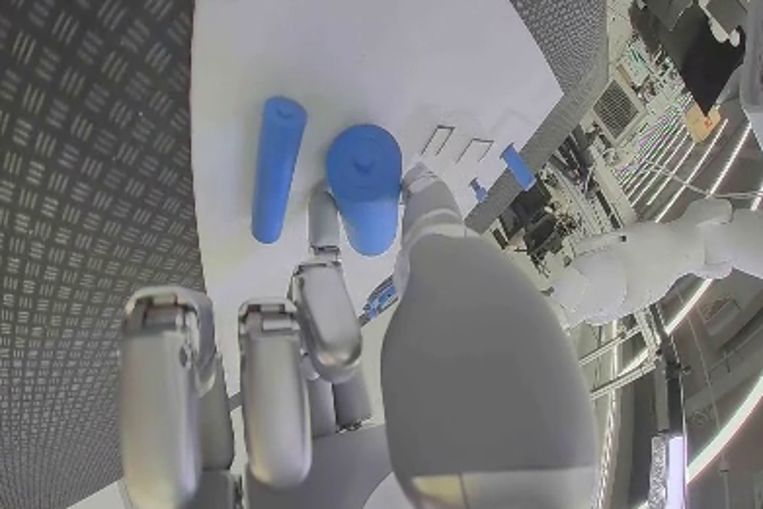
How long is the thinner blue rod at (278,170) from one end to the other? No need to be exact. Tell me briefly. 2 inches end to end.
